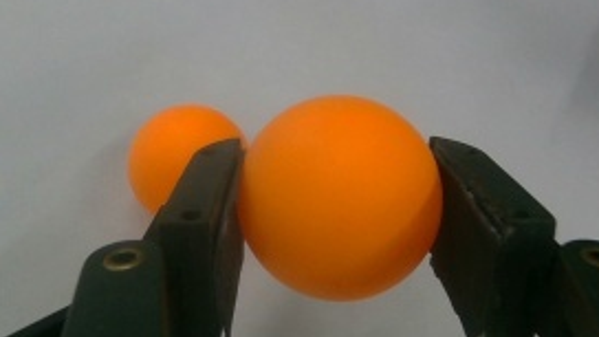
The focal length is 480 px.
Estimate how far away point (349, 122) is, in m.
0.076
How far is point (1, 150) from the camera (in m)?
0.171
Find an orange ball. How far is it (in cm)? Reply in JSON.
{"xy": [340, 197], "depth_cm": 7.1}
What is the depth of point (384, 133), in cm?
7.6
